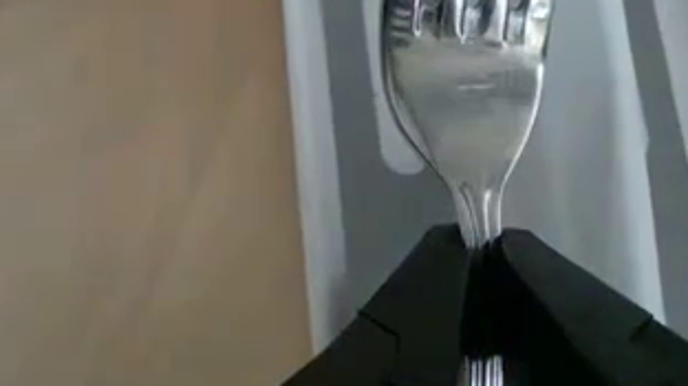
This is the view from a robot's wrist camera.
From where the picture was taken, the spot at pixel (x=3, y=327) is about 12.5 cm away.
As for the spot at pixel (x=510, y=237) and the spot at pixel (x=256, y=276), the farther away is the spot at pixel (x=256, y=276).
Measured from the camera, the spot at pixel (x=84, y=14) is 13.7 cm away.
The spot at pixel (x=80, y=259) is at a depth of 13.0 cm.
